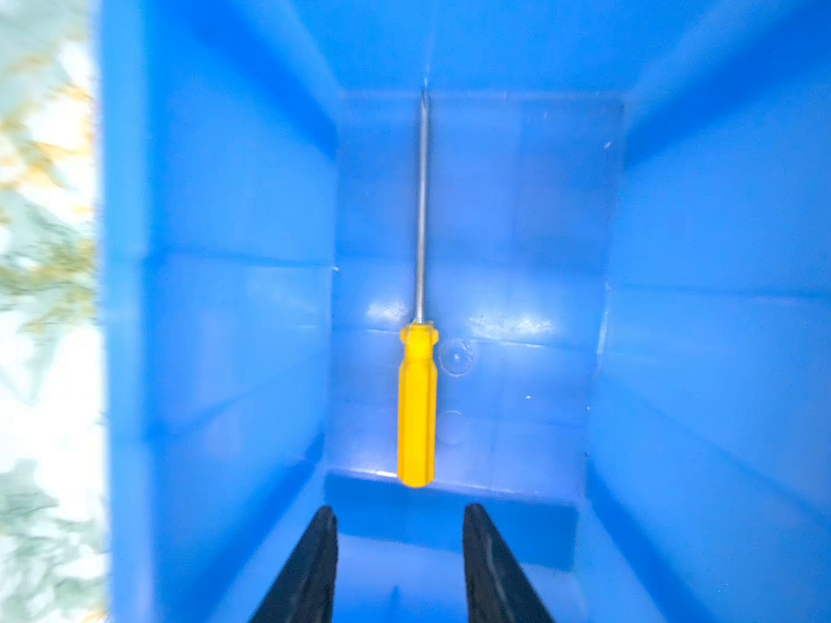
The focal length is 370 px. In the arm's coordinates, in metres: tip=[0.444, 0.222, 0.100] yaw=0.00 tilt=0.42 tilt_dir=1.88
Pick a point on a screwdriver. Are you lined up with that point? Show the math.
Screwdriver: pixel (417, 405)
Where the gripper would land: (406, 426)
Error right in the picture: about 0.005 m
Error up in the picture: about 0.009 m
Picture right, in the arm's axes = (cos(yaw), sin(yaw)) = (cos(0.00), sin(0.00)) = (1.000, 0.000)
Picture up, in the arm's axes = (-sin(yaw), cos(yaw)) = (0.000, 1.000)
Move = error right * picture right + error up * picture up = 0.005 * (1.000, 0.000) + 0.009 * (0.000, 1.000) = (0.005, 0.009) m
Goal = tip + move = (0.444, 0.222) + (0.005, 0.009) = (0.449, 0.231) m
Length of the move = sqrt(0.005^2 + 0.009^2) = 0.010 m
Lined up (within 0.02 m)? 0.010 < 0.02, so yes
